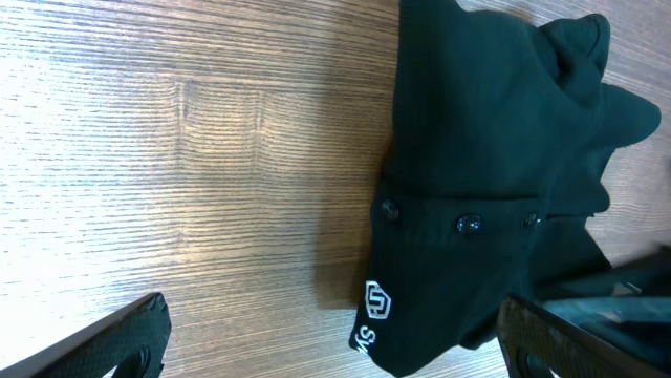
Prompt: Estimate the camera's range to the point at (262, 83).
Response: Around 167mm

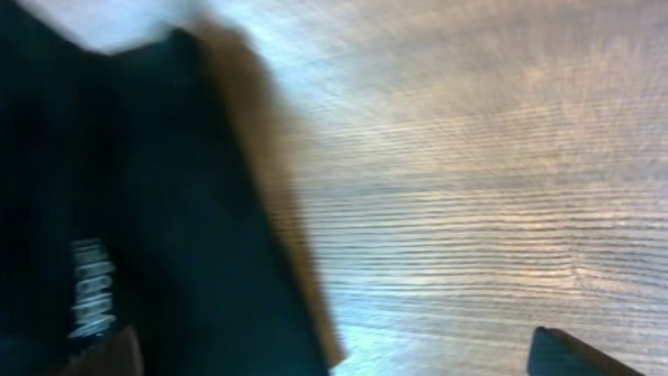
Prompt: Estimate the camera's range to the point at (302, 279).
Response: Around 227mm

